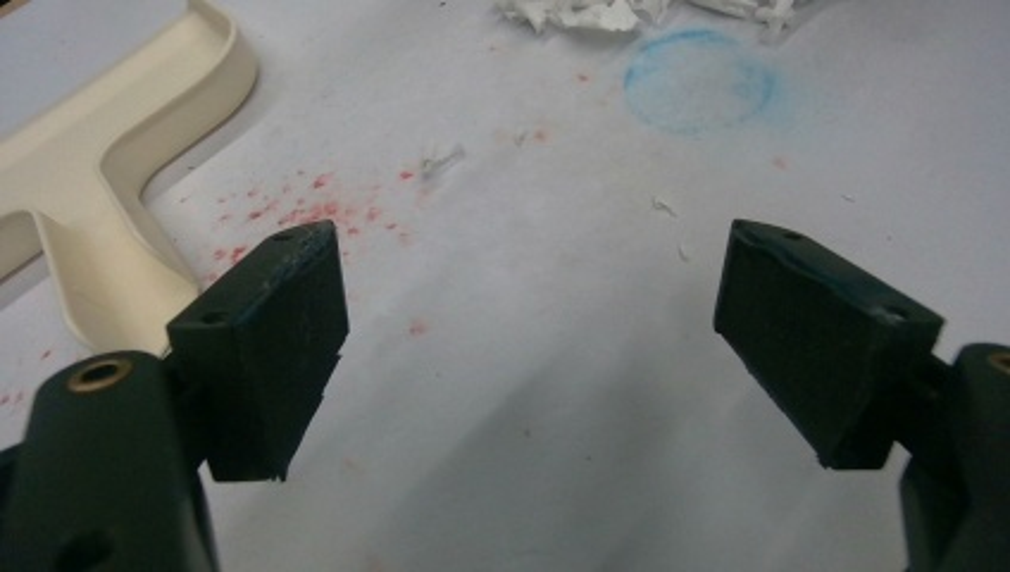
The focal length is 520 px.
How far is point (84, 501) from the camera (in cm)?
4.9
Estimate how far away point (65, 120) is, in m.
0.23
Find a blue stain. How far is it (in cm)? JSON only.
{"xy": [699, 89], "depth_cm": 16.2}
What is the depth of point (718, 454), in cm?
10.8
